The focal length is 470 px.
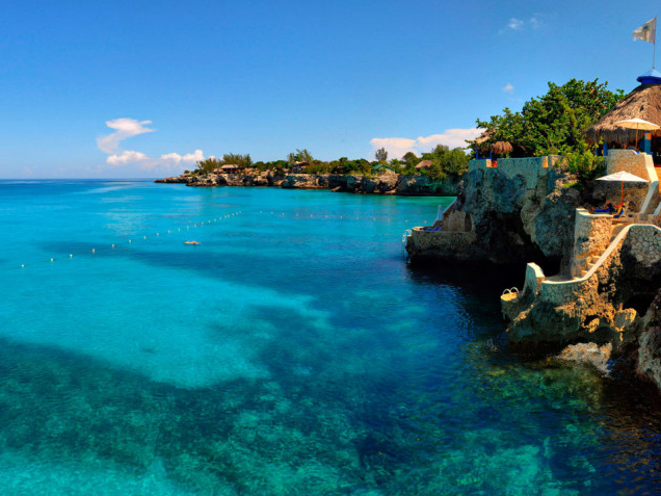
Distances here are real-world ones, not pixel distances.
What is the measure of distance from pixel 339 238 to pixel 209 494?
41.4 metres

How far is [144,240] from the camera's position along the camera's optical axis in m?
53.4

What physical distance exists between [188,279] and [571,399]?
26.9 m

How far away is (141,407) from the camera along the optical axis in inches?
641

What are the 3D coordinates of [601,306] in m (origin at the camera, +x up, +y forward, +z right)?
(-2.37, 18.64, 11.01)

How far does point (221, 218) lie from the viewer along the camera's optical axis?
2955 inches

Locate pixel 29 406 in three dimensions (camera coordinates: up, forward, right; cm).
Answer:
(-529, 1656, -1003)

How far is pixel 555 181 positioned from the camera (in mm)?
25278

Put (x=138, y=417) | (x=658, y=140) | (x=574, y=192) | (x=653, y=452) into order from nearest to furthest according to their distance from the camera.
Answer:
(x=653, y=452), (x=138, y=417), (x=574, y=192), (x=658, y=140)

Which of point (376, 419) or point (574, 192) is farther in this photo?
point (574, 192)

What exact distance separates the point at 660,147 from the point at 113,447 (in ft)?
112

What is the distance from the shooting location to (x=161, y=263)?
4068 cm

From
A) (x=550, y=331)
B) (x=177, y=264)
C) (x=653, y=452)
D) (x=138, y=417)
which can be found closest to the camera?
(x=653, y=452)

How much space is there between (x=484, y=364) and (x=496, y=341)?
265cm

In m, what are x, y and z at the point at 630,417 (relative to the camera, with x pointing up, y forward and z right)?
(-5.20, 13.99, 9.20)

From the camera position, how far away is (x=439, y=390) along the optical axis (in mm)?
16669

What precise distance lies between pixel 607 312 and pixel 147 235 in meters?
50.9

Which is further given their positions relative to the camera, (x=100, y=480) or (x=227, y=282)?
(x=227, y=282)

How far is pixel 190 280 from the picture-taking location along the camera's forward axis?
34.6 m

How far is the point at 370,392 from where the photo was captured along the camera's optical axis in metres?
16.8

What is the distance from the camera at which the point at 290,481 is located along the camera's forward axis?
40.3ft

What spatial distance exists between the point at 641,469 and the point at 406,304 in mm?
16072
